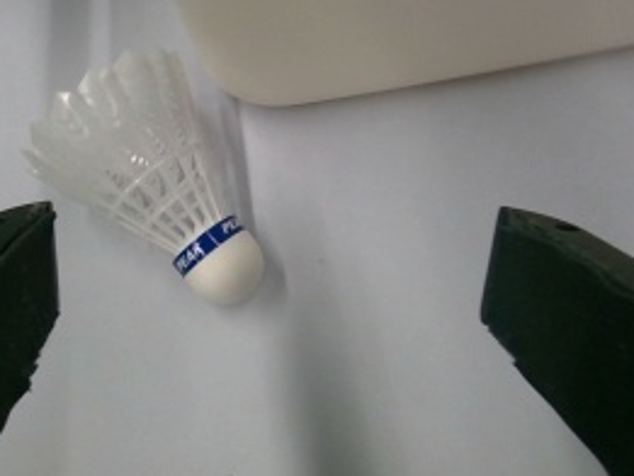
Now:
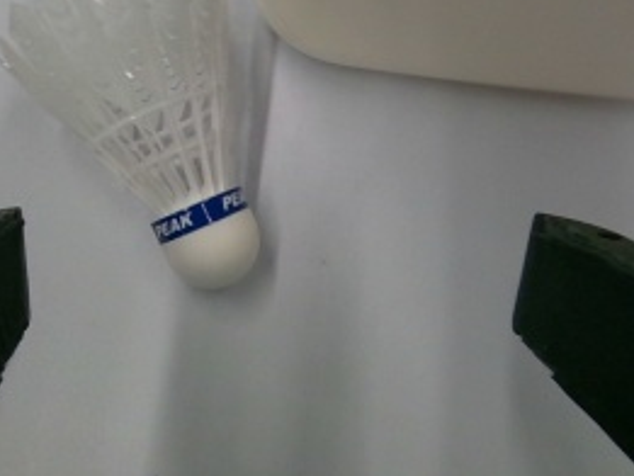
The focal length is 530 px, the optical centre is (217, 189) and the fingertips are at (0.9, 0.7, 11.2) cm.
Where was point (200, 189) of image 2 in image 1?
[203, 223]
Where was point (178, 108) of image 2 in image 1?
[169, 165]
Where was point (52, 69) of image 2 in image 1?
[70, 160]
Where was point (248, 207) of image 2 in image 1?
[246, 230]
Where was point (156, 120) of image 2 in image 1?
[155, 178]
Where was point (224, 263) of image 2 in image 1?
[237, 278]
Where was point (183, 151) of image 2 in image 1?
[181, 197]
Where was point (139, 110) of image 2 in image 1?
[140, 174]
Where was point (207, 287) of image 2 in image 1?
[228, 303]
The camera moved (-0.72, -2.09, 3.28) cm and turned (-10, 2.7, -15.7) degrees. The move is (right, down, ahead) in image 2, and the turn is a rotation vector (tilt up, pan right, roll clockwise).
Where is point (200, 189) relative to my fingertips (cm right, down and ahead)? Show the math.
Match in image 1: (203, 223)
Lens distortion: small
Without the rotation = (203, 223) rotated by (10, -2.7, 15.7) degrees = (182, 123)
Shift in y = 123 - 189 = -66 px
Pixels from centre = 123 - 189 = -66 px
Depth = (focal length * move down - pixels from centre * move ahead) / shift = (530 * (-2.09) - (-66) * 3.28) / (-66) = (-1107.7 - (-216.48)) / (-66) = -891.22 / (-66) = 13.5 cm
Right of the camera = (x - centre x) * depth / focal length = (200 - 217) * 13.5 / 530 = -0.4 cm
Down from the camera = (y - centre y) * depth / focal length = (189 - 189) * 13.5 / 530 = 0.0 cm
From the fingertips = (right, down, depth) - fingertips = (-0.4, 0.0, 13.5) - (0.9, 0.7, 11.2) = (-1.3, -0.7, 2.3) cm
Would closing now pinch that exact spot? no
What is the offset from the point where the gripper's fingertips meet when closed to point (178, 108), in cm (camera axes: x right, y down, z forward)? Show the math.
Match in image 1: (169, 165)
Lens distortion: small
Without the rotation = (169, 165) rotated by (10, -2.7, 15.7) degrees = (164, 55)
Shift in y = 55 - 108 = -53 px
Pixels from centre = 55 - 189 = -134 px
Depth = (focal length * move down - pixels from centre * move ahead) / shift = (530 * (-2.09) - (-134) * 3.28) / (-53) = (-1107.7 - (-439.52)) / (-53) = -668.18 / (-53) = 12.6 cm
Right of the camera = (x - centre x) * depth / focal length = (178 - 217) * 12.6 / 530 = -0.9 cm
Down from the camera = (y - centre y) * depth / focal length = (108 - 189) * 12.6 / 530 = -1.9 cm
From the fingertips = (right, down, depth) - fingertips = (-0.9, -1.9, 12.6) - (0.9, 0.7, 11.2) = (-1.8, -2.6, 1.4) cm
Would closing now pinch that exact spot? no
